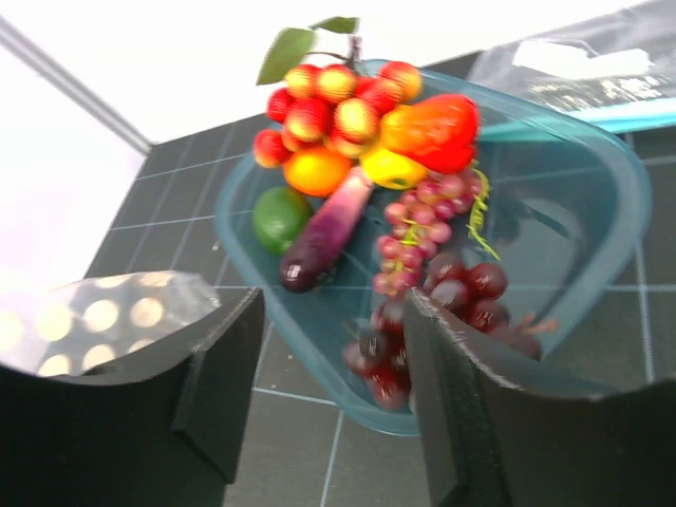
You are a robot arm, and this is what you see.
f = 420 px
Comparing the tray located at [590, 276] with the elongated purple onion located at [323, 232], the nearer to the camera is the tray.
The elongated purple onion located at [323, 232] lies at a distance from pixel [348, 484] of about eight inches.
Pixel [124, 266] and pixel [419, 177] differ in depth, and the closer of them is pixel [419, 177].
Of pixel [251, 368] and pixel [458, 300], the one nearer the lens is pixel [251, 368].
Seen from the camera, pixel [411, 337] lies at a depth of five inches.
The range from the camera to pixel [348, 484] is twelve inches.
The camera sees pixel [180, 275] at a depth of fifteen inches.
